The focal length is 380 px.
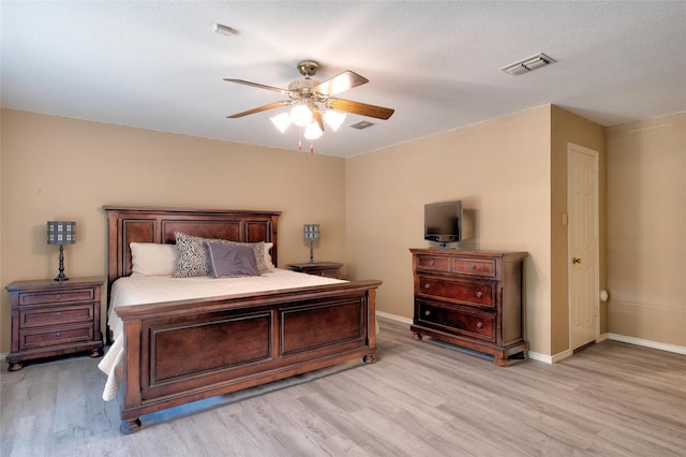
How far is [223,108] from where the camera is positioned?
145 inches

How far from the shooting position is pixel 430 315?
4.14 meters

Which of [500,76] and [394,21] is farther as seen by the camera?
[500,76]

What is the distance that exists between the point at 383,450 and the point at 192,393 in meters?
1.33

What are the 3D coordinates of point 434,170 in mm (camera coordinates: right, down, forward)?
(1148, -731, 4699)

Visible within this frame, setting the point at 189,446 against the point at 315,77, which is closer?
the point at 189,446

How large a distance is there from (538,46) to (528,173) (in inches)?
60.6

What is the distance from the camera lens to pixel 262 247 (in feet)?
15.4

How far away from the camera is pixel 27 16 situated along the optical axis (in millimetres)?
2059

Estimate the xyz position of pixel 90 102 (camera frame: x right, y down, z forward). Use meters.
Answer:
(-2.35, -1.17, 3.49)

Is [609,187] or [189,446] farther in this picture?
[609,187]

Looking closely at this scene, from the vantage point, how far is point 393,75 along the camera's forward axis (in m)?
2.89

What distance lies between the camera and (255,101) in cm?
347

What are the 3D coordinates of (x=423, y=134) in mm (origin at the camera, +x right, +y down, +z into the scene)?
(1013, -1174, 4699)

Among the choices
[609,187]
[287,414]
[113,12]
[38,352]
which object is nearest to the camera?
[113,12]

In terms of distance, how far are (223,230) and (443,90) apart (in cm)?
310

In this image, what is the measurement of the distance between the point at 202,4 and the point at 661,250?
474 cm

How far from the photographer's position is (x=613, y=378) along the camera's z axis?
3.15m

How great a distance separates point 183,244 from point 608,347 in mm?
4739

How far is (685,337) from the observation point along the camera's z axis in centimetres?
376

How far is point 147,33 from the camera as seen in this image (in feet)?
7.39

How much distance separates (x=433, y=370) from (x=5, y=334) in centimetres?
410

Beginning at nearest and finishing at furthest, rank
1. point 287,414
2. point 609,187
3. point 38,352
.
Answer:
point 287,414 < point 38,352 < point 609,187
